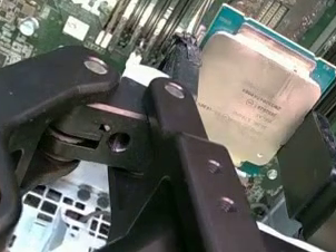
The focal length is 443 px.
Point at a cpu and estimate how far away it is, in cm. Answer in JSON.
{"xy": [259, 92], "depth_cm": 15.0}
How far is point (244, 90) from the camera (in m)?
0.149
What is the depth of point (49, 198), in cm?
34.0
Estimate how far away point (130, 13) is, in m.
0.257
